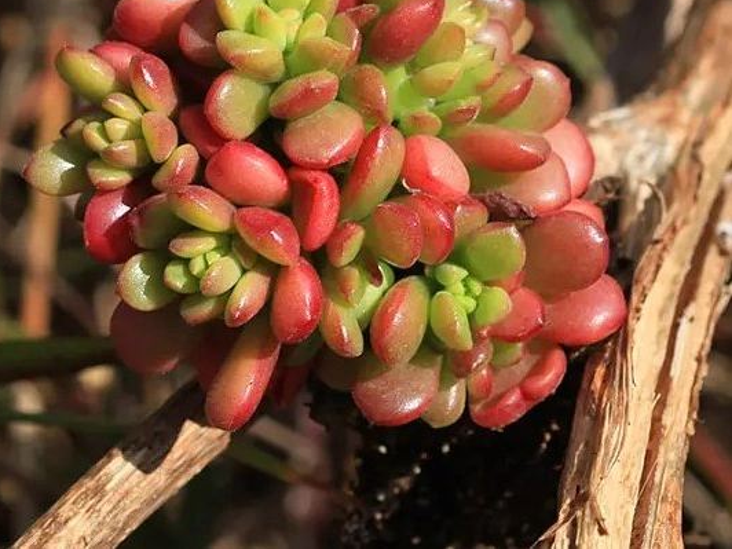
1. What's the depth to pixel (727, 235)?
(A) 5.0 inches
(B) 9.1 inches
(B)
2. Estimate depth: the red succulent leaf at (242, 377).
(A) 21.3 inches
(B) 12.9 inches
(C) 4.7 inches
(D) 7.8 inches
(D)
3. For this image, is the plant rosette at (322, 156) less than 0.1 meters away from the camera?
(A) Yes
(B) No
(B)
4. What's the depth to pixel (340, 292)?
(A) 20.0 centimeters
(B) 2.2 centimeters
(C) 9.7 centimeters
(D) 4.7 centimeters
(A)
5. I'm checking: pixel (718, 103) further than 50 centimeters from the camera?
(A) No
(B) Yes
(A)
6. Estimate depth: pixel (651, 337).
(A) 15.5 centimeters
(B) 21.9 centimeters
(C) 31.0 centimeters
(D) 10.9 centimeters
(B)
